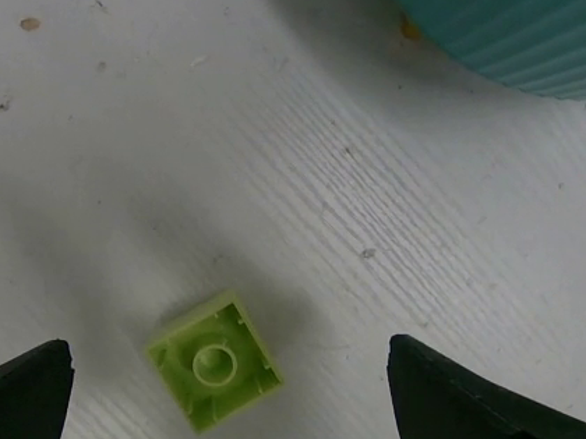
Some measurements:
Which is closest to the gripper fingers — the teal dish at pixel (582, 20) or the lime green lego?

the lime green lego

